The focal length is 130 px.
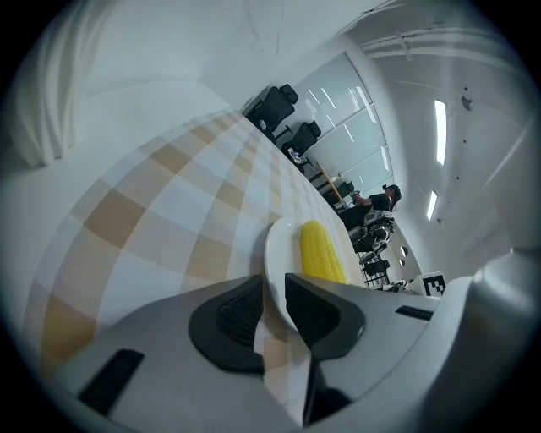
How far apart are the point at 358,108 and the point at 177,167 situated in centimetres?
309.1

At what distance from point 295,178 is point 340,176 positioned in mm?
2824

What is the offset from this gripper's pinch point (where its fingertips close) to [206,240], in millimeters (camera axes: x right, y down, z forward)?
(-59, -32, -18)

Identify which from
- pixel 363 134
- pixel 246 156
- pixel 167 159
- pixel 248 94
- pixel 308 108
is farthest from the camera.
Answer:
pixel 363 134

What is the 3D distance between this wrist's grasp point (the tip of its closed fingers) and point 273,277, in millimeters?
18

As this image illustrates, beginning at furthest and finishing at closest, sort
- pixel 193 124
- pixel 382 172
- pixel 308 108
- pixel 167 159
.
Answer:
pixel 382 172 → pixel 308 108 → pixel 193 124 → pixel 167 159

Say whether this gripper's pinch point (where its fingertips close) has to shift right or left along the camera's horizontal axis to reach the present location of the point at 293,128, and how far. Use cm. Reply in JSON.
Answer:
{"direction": "right", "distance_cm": 39.1}

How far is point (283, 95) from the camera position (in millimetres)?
1524

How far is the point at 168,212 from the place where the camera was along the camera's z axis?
78 mm

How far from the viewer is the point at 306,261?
0.568 feet

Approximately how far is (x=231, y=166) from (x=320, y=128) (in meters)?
2.678

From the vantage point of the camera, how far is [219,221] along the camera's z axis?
10.9 centimetres

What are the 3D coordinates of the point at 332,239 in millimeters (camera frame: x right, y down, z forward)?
(176, 80, 351)

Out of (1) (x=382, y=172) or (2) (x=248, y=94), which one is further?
(1) (x=382, y=172)

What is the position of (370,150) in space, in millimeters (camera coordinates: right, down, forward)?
(2243, -1429, 2330)

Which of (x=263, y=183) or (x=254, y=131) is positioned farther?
(x=254, y=131)

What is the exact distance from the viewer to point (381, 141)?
215.5cm

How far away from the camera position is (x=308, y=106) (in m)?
1.821

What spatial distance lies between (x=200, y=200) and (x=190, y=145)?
2.86 inches

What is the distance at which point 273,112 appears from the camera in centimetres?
165.1

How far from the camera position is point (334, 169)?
8.924 ft

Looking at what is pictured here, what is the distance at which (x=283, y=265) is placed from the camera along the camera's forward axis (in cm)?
14.1

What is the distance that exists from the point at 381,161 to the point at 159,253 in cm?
393.5

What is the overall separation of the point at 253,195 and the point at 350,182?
3.498 m

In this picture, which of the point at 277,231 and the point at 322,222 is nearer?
the point at 277,231

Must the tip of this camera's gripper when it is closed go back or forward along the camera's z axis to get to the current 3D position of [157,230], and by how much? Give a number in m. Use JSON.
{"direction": "back", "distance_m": 0.043}

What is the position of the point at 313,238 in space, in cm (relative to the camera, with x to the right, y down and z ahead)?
(6.4, 4.0, 19.5)
